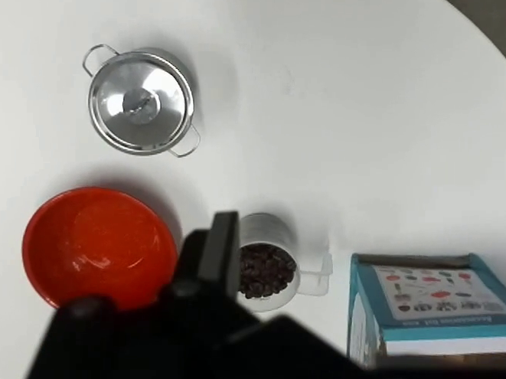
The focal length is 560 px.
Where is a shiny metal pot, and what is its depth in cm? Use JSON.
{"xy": [142, 107], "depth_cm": 52.9}
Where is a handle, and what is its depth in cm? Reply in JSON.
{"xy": [95, 47], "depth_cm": 57.4}
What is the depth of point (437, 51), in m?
0.586
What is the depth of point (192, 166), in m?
0.626
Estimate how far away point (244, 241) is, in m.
0.578
